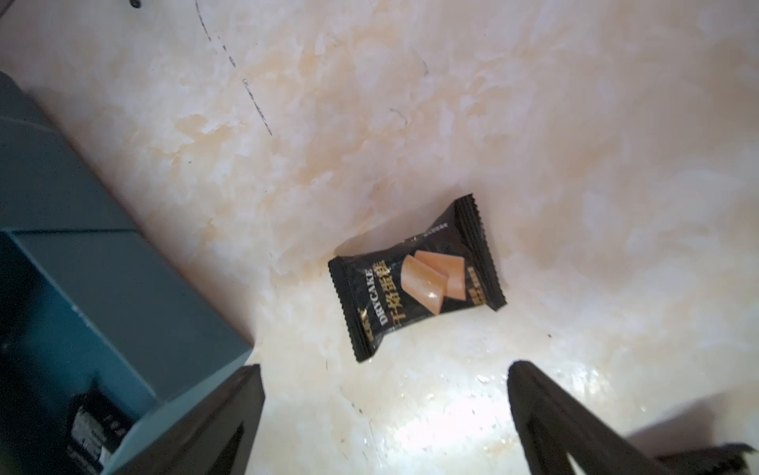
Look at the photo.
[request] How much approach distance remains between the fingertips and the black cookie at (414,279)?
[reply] Around 4.6 centimeters.
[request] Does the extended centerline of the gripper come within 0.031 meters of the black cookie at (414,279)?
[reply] Yes.
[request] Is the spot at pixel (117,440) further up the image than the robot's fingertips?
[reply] No.
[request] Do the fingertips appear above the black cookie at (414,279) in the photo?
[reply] No.
